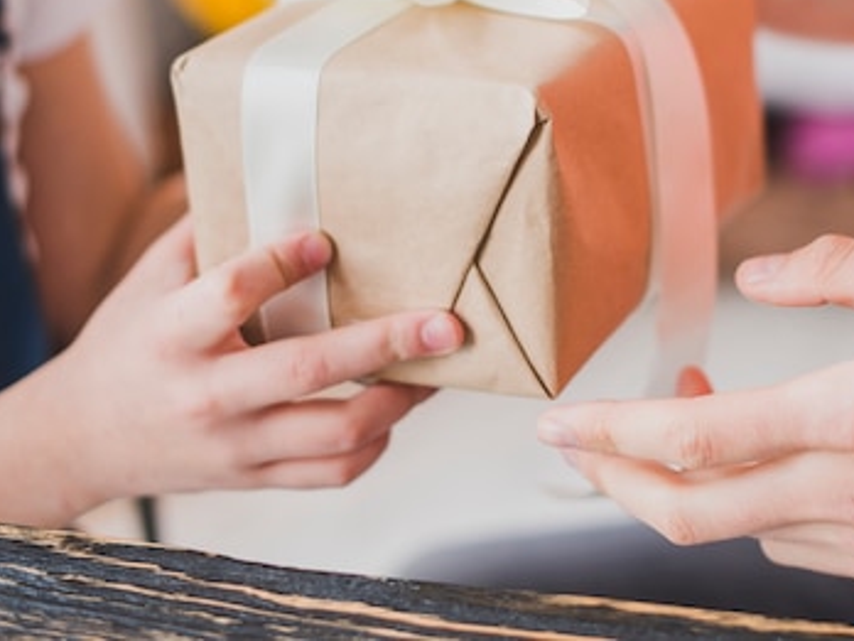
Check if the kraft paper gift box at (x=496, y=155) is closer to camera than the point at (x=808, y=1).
yes
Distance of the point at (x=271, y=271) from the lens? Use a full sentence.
The distance between the lens and the point at (x=271, y=271) is 72.1 centimeters.
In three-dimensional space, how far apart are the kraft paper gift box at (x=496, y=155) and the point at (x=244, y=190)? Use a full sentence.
The real-world distance between the kraft paper gift box at (x=496, y=155) and the point at (x=244, y=190) is approximately 8.1 centimeters.
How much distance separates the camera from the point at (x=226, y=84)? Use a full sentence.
The distance between the lens and the point at (x=226, y=84) is 71.9 centimeters.
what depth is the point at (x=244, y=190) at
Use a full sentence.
The point at (x=244, y=190) sits 73.0 centimeters from the camera.
